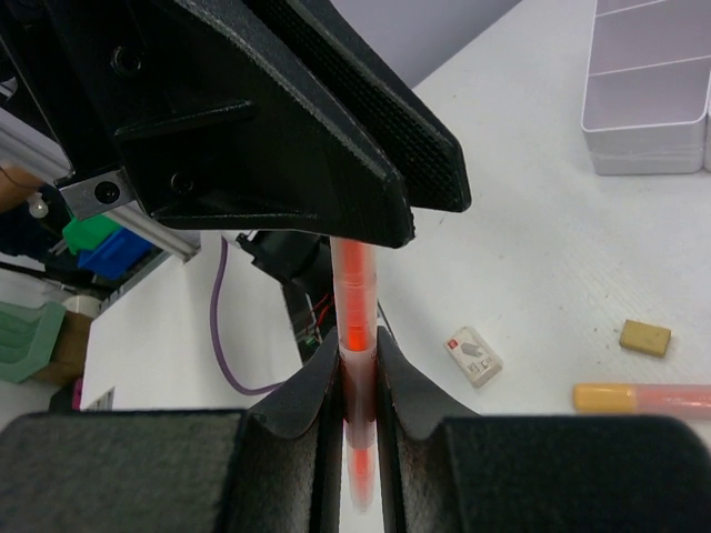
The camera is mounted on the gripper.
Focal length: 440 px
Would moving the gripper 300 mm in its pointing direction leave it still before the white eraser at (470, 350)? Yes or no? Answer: No.
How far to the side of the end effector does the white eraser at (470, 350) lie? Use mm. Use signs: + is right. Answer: 104
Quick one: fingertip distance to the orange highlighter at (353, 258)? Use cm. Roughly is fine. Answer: 6
